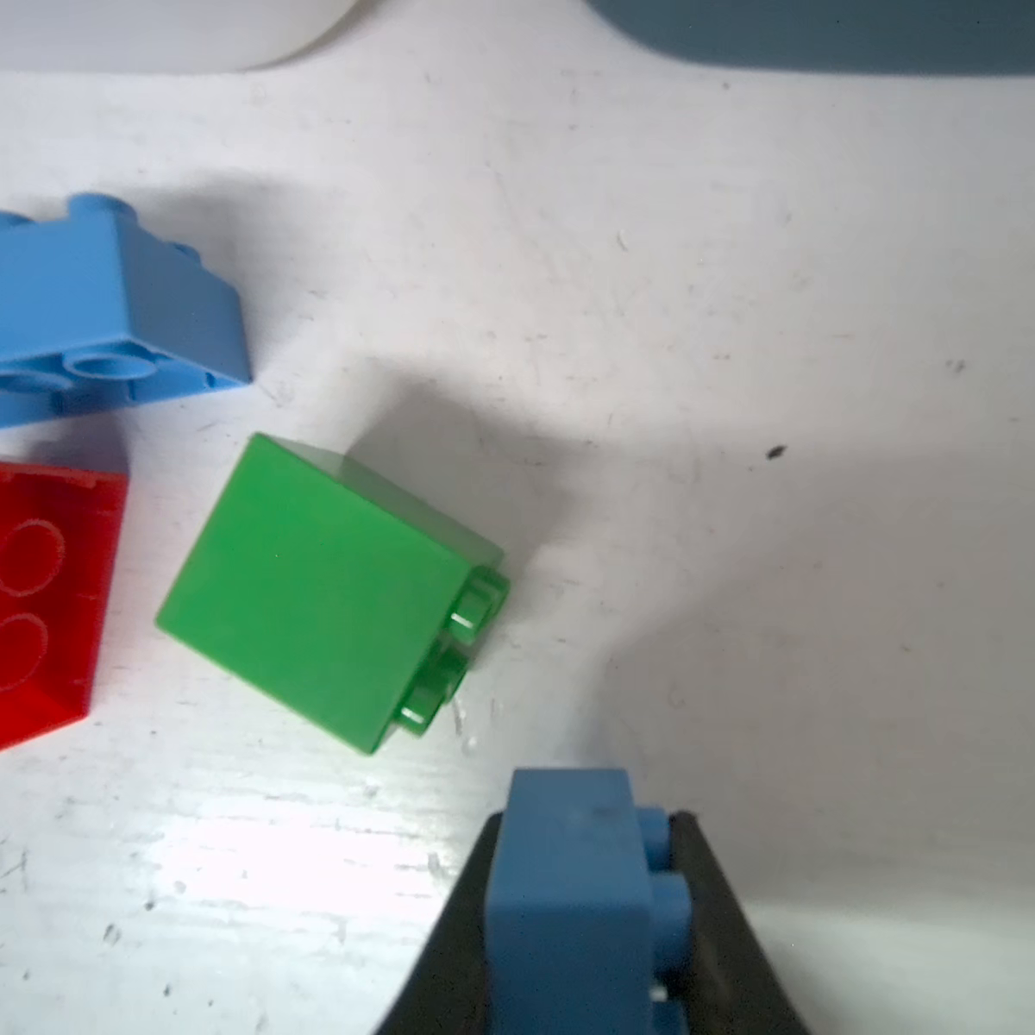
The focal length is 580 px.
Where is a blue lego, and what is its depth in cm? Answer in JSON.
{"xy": [585, 900], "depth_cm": 6.6}
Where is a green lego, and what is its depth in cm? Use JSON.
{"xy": [337, 594], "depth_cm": 8.8}
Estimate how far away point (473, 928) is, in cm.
6.9
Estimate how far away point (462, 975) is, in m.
0.063
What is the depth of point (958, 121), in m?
0.118
